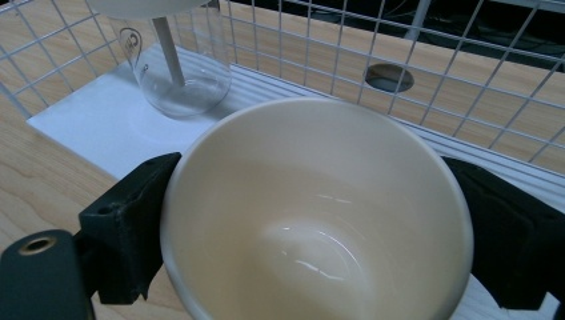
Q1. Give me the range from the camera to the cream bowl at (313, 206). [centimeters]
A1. ~12.1 cm.

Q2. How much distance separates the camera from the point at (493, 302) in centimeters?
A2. ~14.1 cm.

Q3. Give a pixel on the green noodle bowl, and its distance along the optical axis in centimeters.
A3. Green noodle bowl not visible.

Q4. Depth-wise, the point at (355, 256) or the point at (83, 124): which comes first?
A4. The point at (355, 256).

